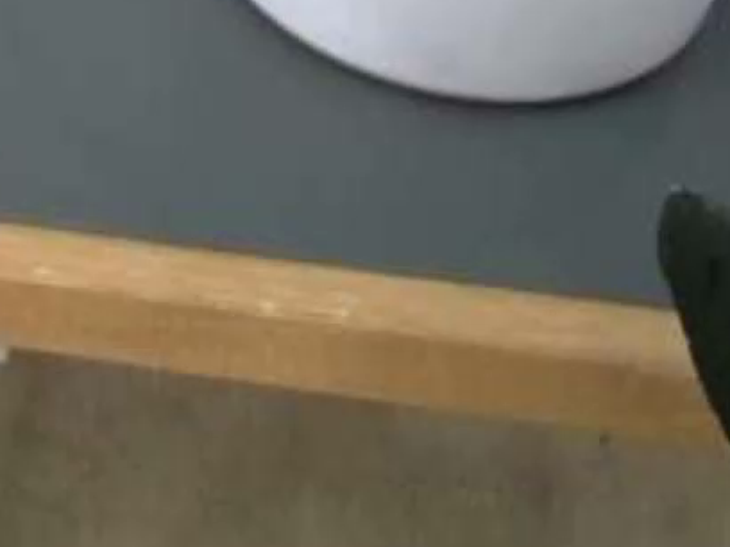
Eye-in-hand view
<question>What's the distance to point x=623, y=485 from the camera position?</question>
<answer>120.9 centimetres</answer>
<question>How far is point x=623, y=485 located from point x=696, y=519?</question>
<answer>9.4 centimetres</answer>
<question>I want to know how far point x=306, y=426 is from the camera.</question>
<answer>119.0 centimetres</answer>
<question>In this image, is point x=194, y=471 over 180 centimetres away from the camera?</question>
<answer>No</answer>
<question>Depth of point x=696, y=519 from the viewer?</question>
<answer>119.7 centimetres</answer>
